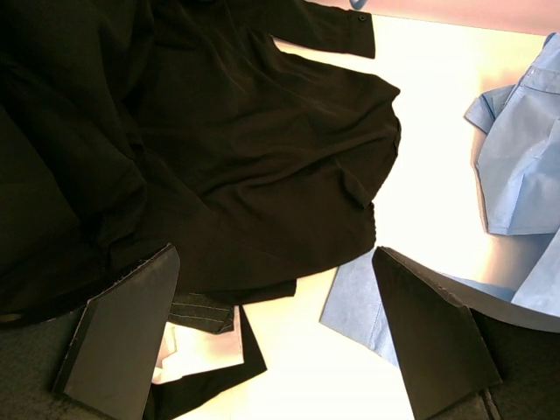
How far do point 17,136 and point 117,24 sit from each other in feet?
0.278

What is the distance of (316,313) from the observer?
358mm

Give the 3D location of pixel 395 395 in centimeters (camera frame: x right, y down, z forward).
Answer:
(11.3, 18.1, 33.4)

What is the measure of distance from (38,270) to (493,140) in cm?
56.7

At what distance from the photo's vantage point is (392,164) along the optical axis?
0.461m

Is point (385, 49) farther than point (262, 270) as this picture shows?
Yes

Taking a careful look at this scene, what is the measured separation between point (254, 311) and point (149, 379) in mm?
234

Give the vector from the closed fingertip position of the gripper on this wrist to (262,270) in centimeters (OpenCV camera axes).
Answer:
(-1.7, 3.9, 19.5)

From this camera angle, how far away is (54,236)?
220mm

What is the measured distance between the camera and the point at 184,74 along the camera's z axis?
394mm

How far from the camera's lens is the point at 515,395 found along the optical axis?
2.54 inches

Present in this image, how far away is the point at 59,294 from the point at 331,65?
0.458m

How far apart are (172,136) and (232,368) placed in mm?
236

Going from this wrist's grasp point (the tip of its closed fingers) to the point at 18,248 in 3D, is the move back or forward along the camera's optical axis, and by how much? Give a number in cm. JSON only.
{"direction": "forward", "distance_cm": 5.7}

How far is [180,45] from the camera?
0.420 m

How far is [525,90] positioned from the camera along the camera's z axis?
0.480m

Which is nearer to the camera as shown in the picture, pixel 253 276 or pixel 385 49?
pixel 253 276

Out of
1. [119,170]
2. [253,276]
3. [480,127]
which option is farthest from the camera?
[480,127]

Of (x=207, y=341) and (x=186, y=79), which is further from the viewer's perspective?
(x=186, y=79)

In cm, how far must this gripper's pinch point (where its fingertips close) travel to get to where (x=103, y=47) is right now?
14.4

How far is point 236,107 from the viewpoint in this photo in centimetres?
39.9

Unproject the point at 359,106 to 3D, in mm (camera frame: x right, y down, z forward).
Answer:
(109, -150, 479)

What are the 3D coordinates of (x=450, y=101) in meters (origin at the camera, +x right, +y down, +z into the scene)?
(0.274, -0.182, 0.549)

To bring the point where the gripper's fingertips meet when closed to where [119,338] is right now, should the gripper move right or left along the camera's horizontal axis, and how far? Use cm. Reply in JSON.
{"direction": "left", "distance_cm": 4.4}

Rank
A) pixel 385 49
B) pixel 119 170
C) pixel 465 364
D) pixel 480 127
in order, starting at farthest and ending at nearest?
pixel 385 49
pixel 480 127
pixel 119 170
pixel 465 364

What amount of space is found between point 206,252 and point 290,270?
8.7cm

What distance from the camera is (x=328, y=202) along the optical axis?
0.405 metres
